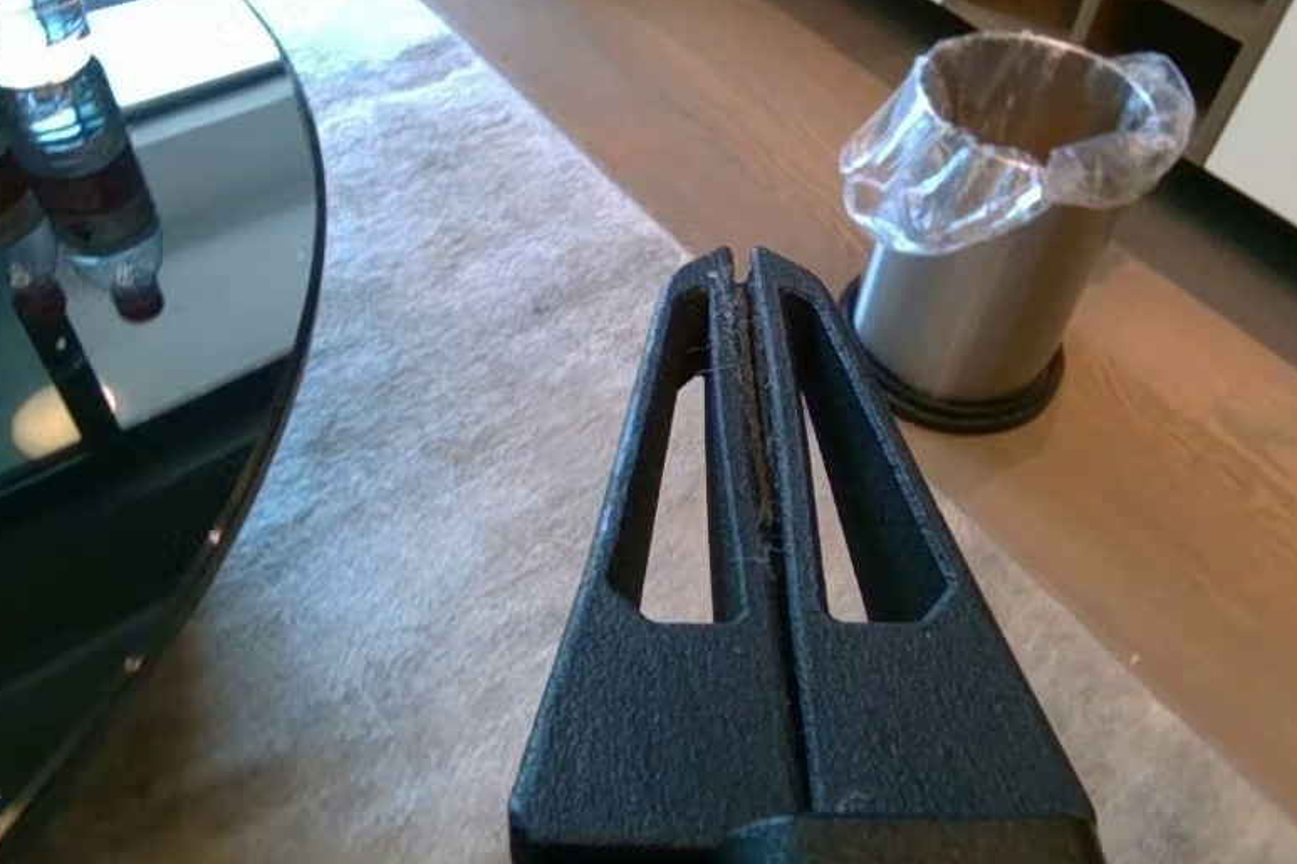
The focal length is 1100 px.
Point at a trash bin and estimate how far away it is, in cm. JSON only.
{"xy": [999, 229], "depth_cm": 78.1}
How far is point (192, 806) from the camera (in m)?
0.78
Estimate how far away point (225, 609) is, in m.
0.88
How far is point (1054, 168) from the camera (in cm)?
80.3
